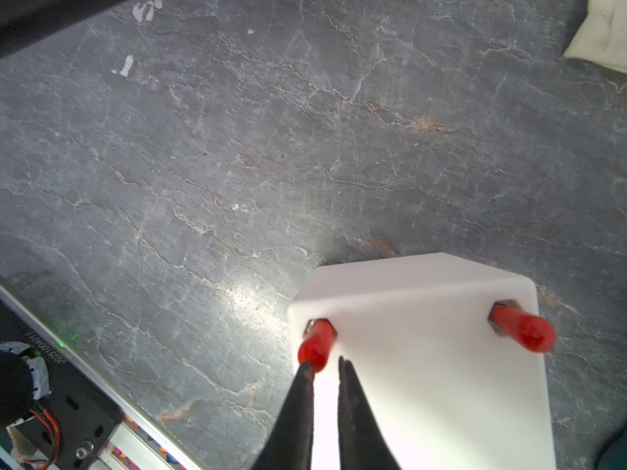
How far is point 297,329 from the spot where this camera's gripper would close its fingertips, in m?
0.028

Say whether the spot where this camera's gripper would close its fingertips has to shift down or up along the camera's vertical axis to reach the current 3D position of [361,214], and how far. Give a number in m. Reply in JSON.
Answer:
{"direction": "up", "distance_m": 0.065}

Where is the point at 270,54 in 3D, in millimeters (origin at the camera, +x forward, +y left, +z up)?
(229, 38, 147)

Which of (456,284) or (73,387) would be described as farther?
(73,387)

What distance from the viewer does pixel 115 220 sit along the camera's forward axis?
0.251m

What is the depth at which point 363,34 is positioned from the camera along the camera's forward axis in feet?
0.717

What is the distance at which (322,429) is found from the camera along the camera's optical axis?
0.119m

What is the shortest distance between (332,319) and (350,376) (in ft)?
0.100

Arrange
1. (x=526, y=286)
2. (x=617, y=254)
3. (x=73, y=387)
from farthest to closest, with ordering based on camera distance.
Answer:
(x=73, y=387) > (x=617, y=254) > (x=526, y=286)

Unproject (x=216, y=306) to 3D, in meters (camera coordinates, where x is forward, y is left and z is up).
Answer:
(0.242, 0.087, -0.060)

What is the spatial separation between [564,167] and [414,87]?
13.3 centimetres

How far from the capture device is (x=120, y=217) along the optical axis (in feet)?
0.823

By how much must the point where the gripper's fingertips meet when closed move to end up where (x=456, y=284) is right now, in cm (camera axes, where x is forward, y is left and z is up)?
(1.8, -5.9, 2.8)

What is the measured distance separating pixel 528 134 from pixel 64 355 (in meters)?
0.453

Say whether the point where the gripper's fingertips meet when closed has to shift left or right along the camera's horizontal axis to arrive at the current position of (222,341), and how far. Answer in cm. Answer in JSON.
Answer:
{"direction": "left", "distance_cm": 8.5}

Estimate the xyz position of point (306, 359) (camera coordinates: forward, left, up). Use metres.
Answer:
(0.096, 0.002, -0.042)

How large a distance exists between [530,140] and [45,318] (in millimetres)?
459

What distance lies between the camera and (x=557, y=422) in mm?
209

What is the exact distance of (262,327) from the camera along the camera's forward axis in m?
0.237

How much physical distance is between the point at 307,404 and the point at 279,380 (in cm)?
17.0

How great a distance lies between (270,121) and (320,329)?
18.1cm

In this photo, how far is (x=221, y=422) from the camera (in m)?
0.244

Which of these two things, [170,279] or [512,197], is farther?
[170,279]

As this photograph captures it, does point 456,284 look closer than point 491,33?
Yes

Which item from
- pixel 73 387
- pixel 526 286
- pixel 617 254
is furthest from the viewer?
pixel 73 387

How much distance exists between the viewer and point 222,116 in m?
0.236

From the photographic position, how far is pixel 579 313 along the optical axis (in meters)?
0.204
